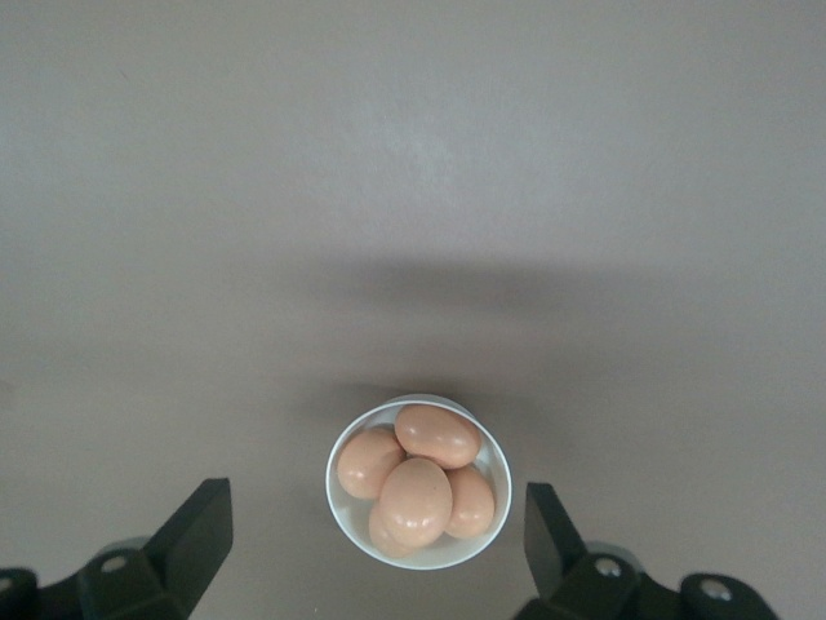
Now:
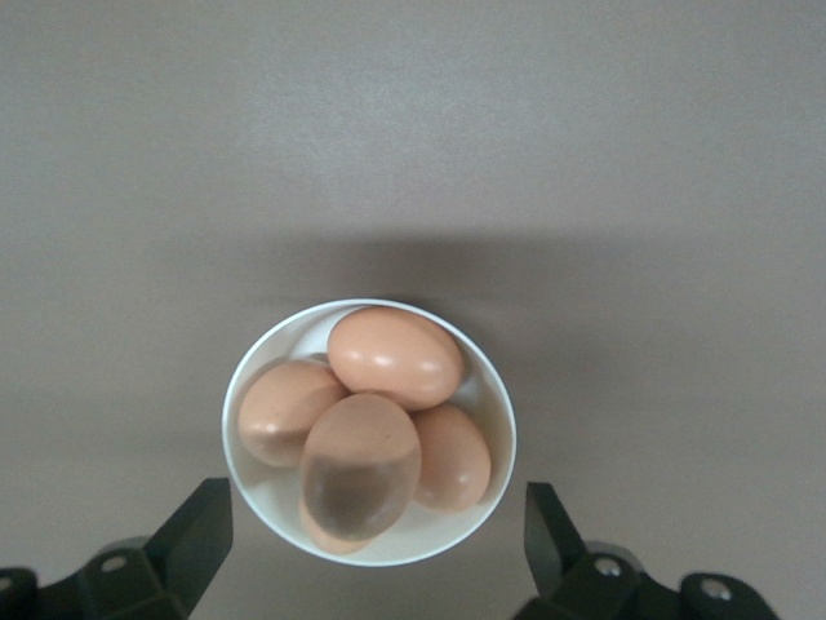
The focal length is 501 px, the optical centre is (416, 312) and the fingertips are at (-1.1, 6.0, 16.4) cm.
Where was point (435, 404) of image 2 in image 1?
[461, 466]
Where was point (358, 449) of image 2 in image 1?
[416, 496]
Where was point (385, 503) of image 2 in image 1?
[430, 528]
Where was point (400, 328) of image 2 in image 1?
[441, 417]
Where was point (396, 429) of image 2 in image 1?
[438, 483]
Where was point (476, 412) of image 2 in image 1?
[486, 472]
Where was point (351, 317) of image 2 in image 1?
[409, 407]
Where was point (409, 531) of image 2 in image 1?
[440, 548]
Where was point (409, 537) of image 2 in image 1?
[439, 552]
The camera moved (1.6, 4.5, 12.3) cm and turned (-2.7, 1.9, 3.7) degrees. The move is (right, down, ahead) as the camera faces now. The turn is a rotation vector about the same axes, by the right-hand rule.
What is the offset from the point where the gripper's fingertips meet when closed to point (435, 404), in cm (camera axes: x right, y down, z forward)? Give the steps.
Match in image 1: (461, 466)
Lens distortion: small
Corrected for the turn = (461, 466) rotated by (2.7, -1.9, -3.7) degrees = (453, 438)
Disparity in y = 438 − 404 = 34 px
Pixels from centre = 438 − 312 = 126 px
Depth = (focal length × move down − pixels from centre × move ahead) / disparity = (501 × 4.5 − 126 × 12.3) / 34 = (2254.5 − 1549.8) / 34 = 704.7 / 34 = 20.7 cm
Right of the camera = (x − centre x) × depth / focal length = (435 − 416) × 20.7 / 501 = 0.8 cm
Down from the camera = (y − centre y) × depth / focal length = (404 − 312) × 20.7 / 501 = 3.8 cm
From the fingertips = (right, down, depth) − fingertips = (0.8, 3.8, 20.7) − (-1.1, 6.0, 16.4) = (1.9, -2.2, 4.3) cm
Between the fingers? no
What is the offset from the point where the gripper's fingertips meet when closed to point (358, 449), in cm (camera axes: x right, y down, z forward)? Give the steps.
Match in image 1: (416, 496)
Lens distortion: small
Corrected for the turn = (416, 496) rotated by (2.7, -1.9, -3.7) degrees = (410, 470)
Disparity in x = 410 − 358 = 52 px
Pixels from centre = 410 − 416 = -6 px
Depth = (focal length × move right − pixels from centre × move ahead) / disparity = (501 × 1.6 − (-6) × 12.3) / 52 = (801.6 − (-73.8)) / 52 = 875.4 / 52 = 16.8 cm
Right of the camera = (x − centre x) × depth / focal length = (358 − 416) × 16.8 / 501 = -1.9 cm
Down from the camera = (y − centre y) × depth / focal length = (449 − 312) × 16.8 / 501 = 4.6 cm
From the fingertips = (right, down, depth) − fingertips = (-1.9, 4.6, 16.8) − (-1.1, 6.0, 16.4) = (-0.8, -1.4, 0.4) cm
Between the fingers? maybe
